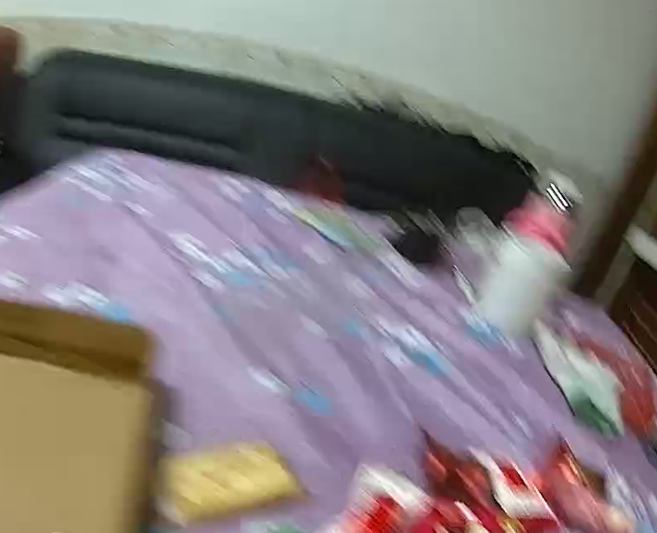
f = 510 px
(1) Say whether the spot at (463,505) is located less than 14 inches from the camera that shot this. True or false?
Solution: True
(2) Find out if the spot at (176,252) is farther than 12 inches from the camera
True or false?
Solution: True
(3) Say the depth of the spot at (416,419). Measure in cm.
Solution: ~35.7 centimetres
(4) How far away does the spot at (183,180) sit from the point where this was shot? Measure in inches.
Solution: ~27.5 inches
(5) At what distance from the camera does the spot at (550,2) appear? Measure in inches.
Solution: ~63.8 inches
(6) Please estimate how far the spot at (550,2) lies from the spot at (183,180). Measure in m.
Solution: ~1.667 metres
